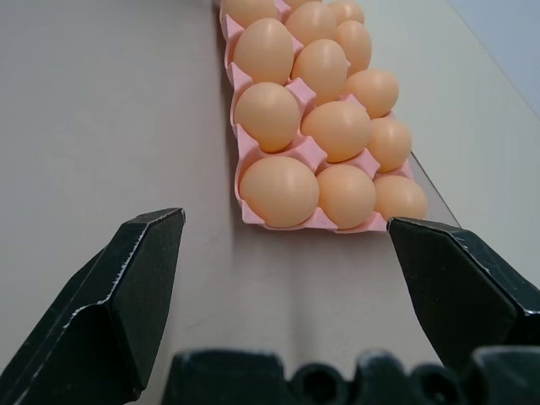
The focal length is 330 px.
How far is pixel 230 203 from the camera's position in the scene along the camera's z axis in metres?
0.198

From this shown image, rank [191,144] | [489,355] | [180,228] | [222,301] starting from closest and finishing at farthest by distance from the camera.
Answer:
1. [489,355]
2. [180,228]
3. [222,301]
4. [191,144]

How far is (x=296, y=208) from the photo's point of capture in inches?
6.73

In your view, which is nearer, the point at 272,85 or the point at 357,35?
the point at 272,85

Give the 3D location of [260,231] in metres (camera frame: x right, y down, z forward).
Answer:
(-0.003, 0.018, 0.197)

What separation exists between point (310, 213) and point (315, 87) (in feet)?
0.338

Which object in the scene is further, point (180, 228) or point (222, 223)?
point (222, 223)

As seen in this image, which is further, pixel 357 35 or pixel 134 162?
pixel 357 35

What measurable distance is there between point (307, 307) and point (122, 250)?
13.6 centimetres

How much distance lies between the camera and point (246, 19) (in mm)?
229

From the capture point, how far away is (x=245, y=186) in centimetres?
17.8

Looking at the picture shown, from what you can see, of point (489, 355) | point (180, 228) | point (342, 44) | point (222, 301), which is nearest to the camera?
point (489, 355)

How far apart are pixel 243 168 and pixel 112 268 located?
0.418 feet

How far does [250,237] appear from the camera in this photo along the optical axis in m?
0.191

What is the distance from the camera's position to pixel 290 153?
0.197m

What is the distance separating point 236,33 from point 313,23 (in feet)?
0.215

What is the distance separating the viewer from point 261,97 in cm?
18.9

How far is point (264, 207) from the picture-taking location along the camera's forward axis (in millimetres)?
172

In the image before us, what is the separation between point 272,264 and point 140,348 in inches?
4.89

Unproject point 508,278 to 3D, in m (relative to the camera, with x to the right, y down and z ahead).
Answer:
(0.046, 0.014, 0.062)

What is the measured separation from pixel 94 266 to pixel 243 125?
142 mm

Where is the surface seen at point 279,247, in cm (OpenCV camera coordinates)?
(0.8, 2.7, 19.6)

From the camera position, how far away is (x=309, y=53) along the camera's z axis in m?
0.234
